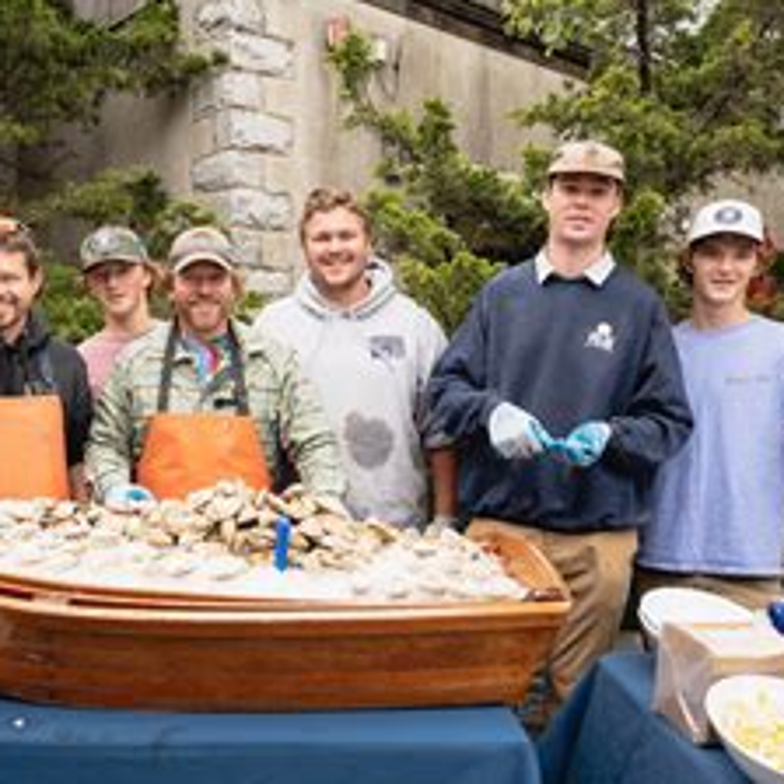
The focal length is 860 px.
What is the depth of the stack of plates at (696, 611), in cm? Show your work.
Edges: (646, 641), (756, 613)
Real size ≈ 26.8 cm
Size in pixels = √((756 − 646)² + (641 − 613)²) = 114 px
Distance from the camera = focal length × real size ÷ size in pixels = 860 × 26.8 ÷ 114 = 202.2 cm
